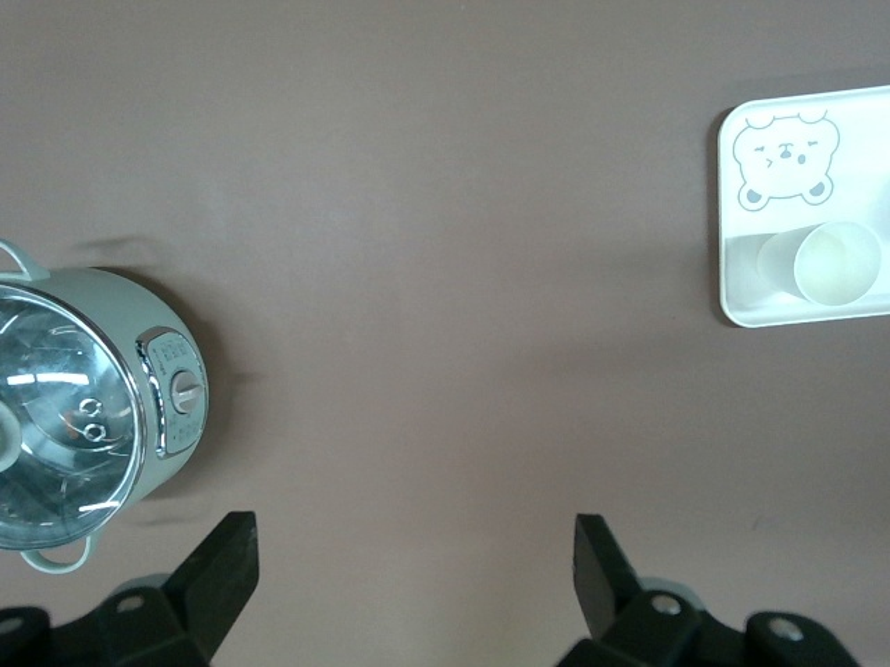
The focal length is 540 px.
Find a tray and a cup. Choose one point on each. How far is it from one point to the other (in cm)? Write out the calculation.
Tray: pixel (801, 160), depth ≈ 52.9 cm
Cup: pixel (826, 263), depth ≈ 49.3 cm
Difference in the image plane ≈ 10.7 cm
Depth difference = 52.9 − 49.3 = 3.6 cm
Total distance = √(difference in the image plane² + depth difference²) = √(10.7² + 3.6²) = 11.3 cm
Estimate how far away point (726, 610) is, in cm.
61.9
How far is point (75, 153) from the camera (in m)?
0.547
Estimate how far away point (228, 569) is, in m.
0.133
